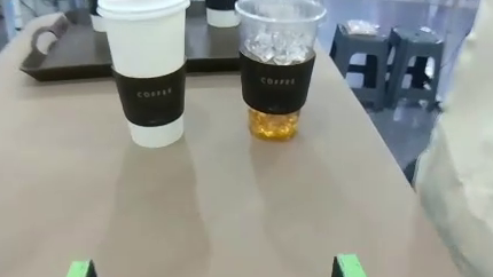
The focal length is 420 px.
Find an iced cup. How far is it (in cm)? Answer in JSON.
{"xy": [280, 10], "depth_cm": 37.9}
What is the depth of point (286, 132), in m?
0.46
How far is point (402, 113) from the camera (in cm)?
221.8
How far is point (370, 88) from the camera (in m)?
2.22
